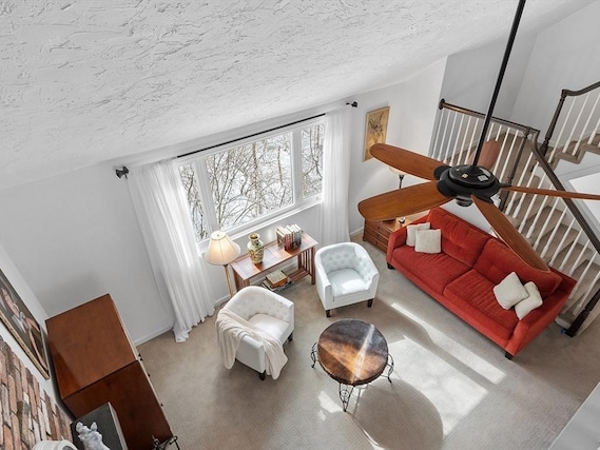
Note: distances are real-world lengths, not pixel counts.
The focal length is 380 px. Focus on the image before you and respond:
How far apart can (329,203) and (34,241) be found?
306cm

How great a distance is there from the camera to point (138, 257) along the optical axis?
3596 mm

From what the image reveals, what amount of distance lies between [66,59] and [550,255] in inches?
184

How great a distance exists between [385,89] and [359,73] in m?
1.76

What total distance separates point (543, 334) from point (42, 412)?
4.39 m

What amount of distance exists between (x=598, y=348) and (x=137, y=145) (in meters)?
4.66

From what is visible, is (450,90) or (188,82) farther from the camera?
(450,90)

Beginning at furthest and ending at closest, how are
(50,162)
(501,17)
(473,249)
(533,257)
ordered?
(473,249), (501,17), (50,162), (533,257)

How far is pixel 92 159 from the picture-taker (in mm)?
2628

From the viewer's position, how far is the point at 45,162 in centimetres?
219

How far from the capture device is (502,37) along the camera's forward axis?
14.2 ft

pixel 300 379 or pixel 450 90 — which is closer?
pixel 300 379

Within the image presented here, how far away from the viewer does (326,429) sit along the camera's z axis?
3.26 m

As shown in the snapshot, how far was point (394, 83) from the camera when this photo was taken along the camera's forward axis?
4630 millimetres

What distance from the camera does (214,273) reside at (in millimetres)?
4223

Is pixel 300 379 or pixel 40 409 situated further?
pixel 300 379

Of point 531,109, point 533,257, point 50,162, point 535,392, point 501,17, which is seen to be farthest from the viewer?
point 531,109

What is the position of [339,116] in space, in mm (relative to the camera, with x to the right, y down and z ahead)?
(435, -1207, 4202)

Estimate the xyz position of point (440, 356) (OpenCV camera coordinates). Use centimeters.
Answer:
(142, 133, 380)

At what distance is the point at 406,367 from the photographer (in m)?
3.71

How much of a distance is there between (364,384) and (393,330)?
3.37 feet

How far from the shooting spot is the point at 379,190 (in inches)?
214

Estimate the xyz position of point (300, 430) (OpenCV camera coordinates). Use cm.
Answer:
(0, 176, 325)
